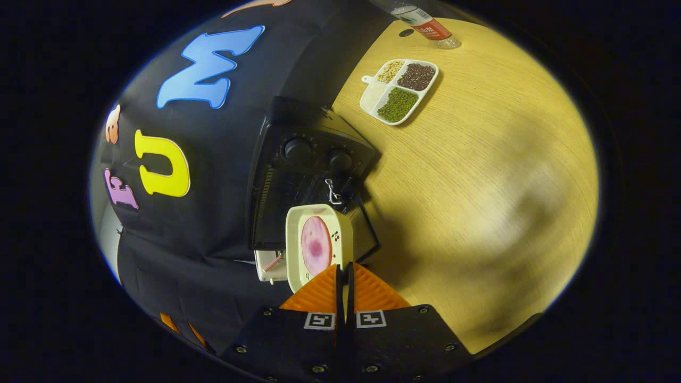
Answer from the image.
> In the actual world, the wooden table @ (479, 175) is how far from the oven @ (298, 159) (inches)? Answer in JSON.
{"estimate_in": 8.9}
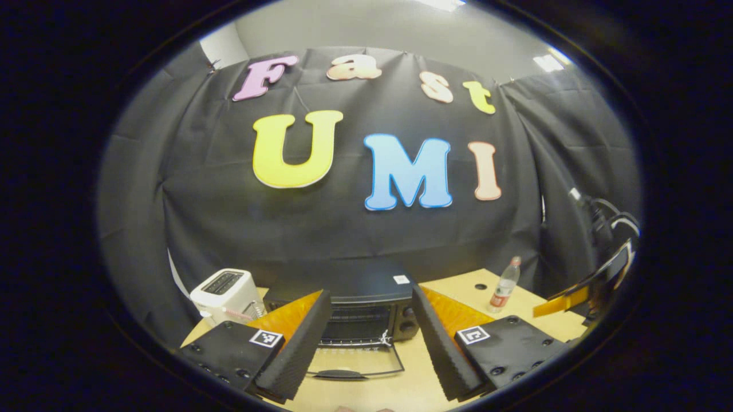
> In the actual world, the spot at (495, 141) is how far from the spot at (298, 134) (inches)? Answer in JSON.
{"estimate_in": 37.2}
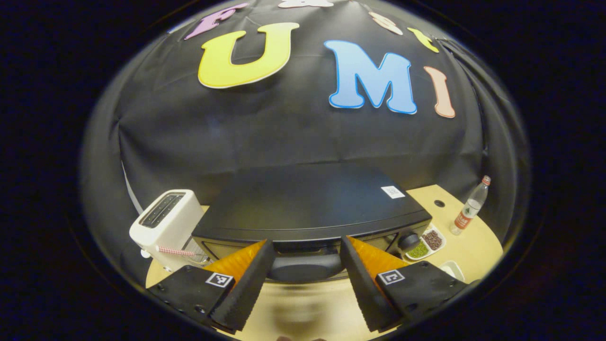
> In the actual world, the spot at (207, 241) is how far from the black electric oven @ (307, 203) (inches)? Answer in JSON.
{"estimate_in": 6.2}
